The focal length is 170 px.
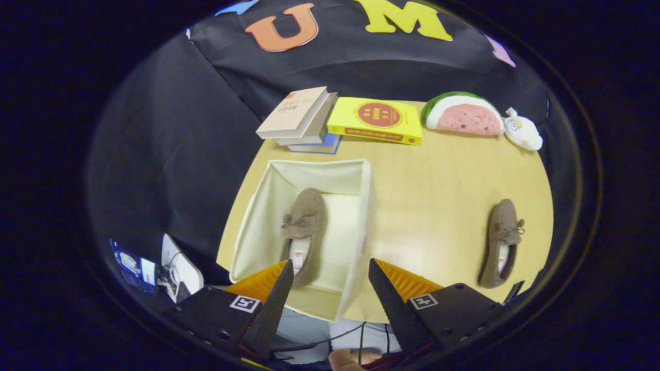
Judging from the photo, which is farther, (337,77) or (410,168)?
(337,77)

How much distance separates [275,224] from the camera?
1.094 feet

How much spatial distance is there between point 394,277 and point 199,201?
100.5 centimetres

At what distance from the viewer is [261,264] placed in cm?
27.9

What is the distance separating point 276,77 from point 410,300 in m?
0.96

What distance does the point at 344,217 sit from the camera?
37.7cm

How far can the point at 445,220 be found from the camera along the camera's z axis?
31.3cm

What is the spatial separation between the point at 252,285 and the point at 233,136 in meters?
1.01

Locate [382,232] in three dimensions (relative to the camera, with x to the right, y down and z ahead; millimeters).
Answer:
(106, 112, 345)

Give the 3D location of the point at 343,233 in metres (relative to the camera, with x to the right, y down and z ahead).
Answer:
(0.018, 0.114, 0.358)

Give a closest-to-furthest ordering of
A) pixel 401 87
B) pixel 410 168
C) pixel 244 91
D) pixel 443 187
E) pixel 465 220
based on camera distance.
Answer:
pixel 465 220 → pixel 443 187 → pixel 410 168 → pixel 401 87 → pixel 244 91

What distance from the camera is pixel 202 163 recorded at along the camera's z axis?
686mm

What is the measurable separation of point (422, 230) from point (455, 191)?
0.482 feet

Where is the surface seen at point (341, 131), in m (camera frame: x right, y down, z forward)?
(0.020, -0.191, 0.458)

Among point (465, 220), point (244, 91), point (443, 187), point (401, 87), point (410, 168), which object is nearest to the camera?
point (465, 220)

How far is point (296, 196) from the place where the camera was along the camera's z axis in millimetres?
401

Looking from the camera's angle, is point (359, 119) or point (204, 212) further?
point (204, 212)

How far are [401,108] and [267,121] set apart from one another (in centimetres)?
45.2

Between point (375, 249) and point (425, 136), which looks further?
point (425, 136)

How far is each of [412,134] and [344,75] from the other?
1.554ft

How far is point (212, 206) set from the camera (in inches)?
30.71

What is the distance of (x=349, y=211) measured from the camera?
0.38m

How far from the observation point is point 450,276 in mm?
238
